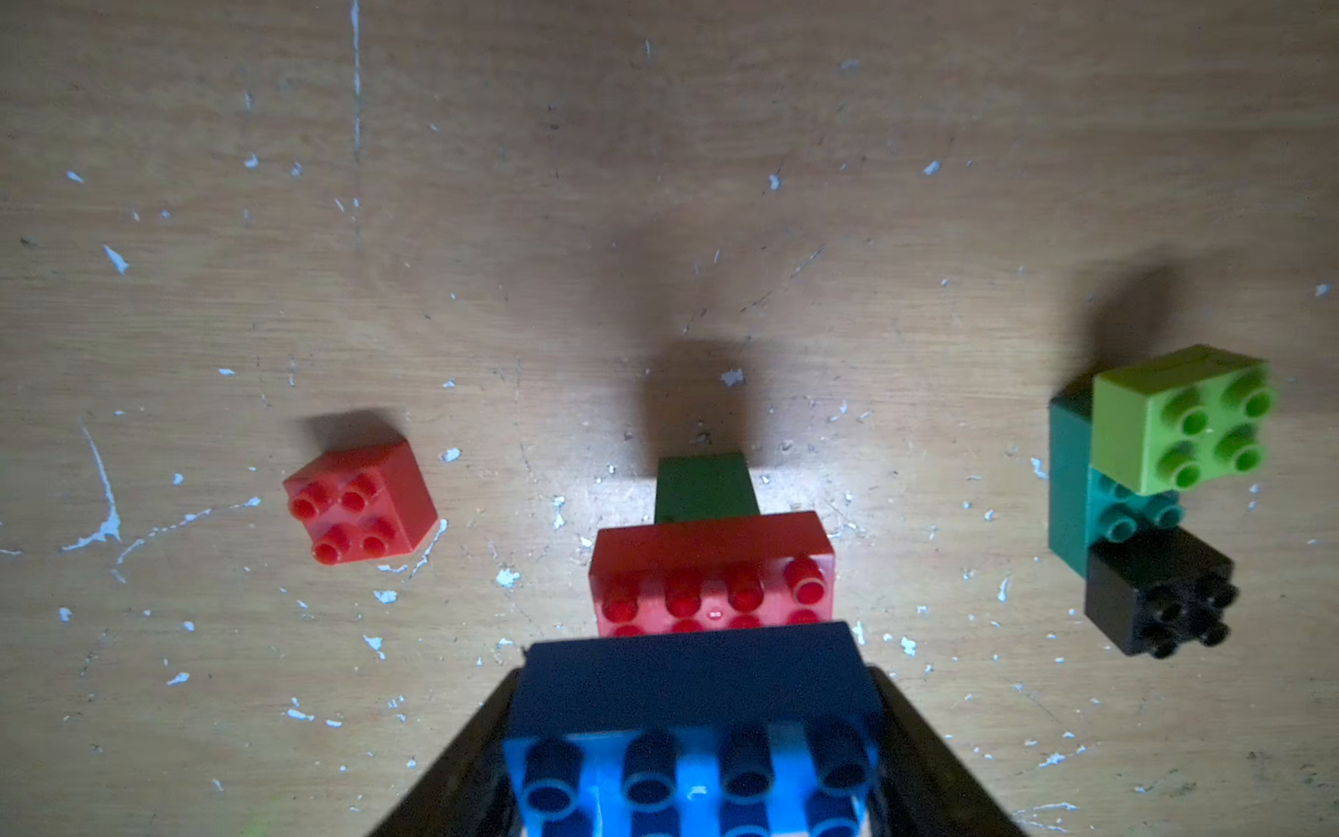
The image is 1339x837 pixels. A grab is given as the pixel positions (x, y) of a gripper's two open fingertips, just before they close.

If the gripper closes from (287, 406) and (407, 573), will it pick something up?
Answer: Yes

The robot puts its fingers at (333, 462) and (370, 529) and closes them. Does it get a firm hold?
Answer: No

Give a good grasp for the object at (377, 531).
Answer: [[339, 402], [386, 568]]

